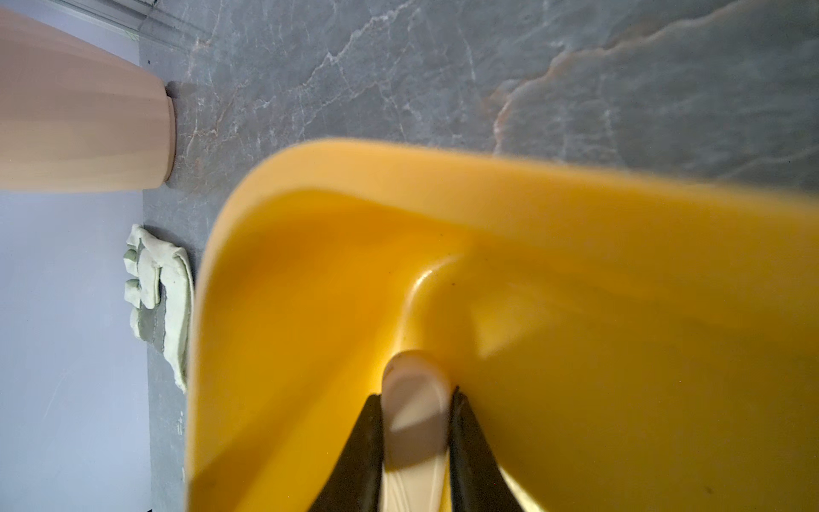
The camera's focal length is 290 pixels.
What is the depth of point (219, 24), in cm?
19.8
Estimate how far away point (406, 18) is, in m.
0.103
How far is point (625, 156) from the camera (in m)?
0.068
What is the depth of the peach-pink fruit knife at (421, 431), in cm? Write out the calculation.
Real span: about 1.8 cm
Edge pixels: (383, 431), (449, 432)
Span in the image = sqrt((449 - 383)^2 + (432 - 431)^2) = 66 px
Depth = focal length * real span / span in the image = 290 * 1.8 / 66 = 7.9 cm
